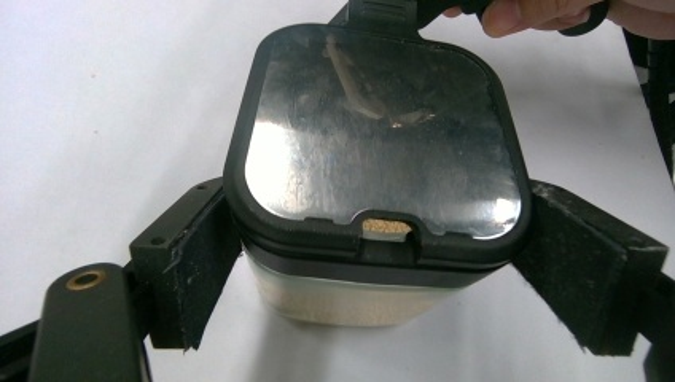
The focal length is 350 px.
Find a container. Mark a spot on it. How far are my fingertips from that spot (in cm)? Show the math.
Where the fingertips would meet: at (368, 197), depth ≈ 11.2 cm
Container: at (376, 174), depth ≈ 7.6 cm
Forward = object depth - fingertip depth = 7.6 - 11.2 = -3.6 cm
Right of the fingertips ≈ -0.1 cm
Down from the fingertips ≈ -0.6 cm
Distance = √(forward² + right² + down²) = √((-3.6)² + (-0.1)² + (-0.6)²) = 3.7 cm
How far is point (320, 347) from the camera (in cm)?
14.2
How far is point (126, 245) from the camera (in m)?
0.15
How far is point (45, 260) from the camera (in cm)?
14.6
